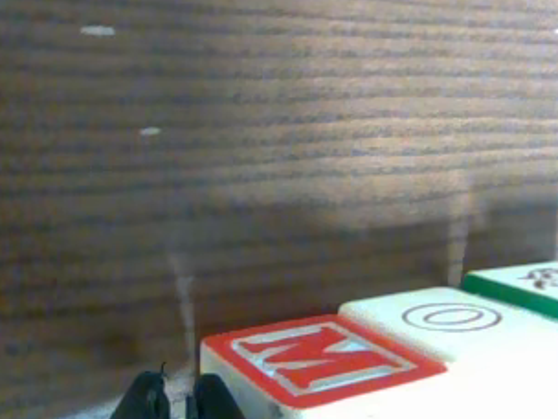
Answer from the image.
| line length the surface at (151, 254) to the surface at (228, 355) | 0.8 in |
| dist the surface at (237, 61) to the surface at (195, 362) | 2.1 in |
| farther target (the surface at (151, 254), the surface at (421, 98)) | The surface at (421, 98) |
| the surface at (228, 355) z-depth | 3.9 in |
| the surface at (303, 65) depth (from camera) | 4.4 in |
